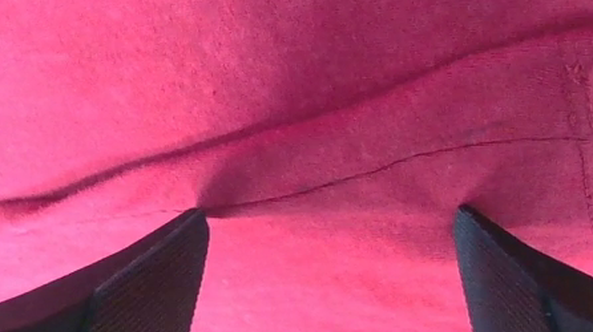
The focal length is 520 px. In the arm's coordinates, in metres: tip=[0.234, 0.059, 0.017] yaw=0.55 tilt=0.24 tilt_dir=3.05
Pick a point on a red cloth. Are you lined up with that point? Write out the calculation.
Red cloth: pixel (326, 39)
Where the gripper would land: (328, 219)
Error right in the picture: about 0.001 m
Error up in the picture: about 0.055 m
Picture right, in the arm's axes = (cos(yaw), sin(yaw)) = (cos(0.55), sin(0.55)) = (0.853, 0.523)
Picture up, in the arm's axes = (-sin(yaw), cos(yaw)) = (-0.523, 0.853)
Move = error right * picture right + error up * picture up = 0.001 * (0.853, 0.523) + 0.055 * (-0.523, 0.853) = (-0.028, 0.047) m
Target = tip + move = (0.234, 0.059) + (-0.028, 0.047) = (0.206, 0.106) m
Distance to move = sqrt((-0.028)^2 + 0.047^2) = 0.055 m
Lined up (within 0.02 m)? 0.055 >= 0.02, so no
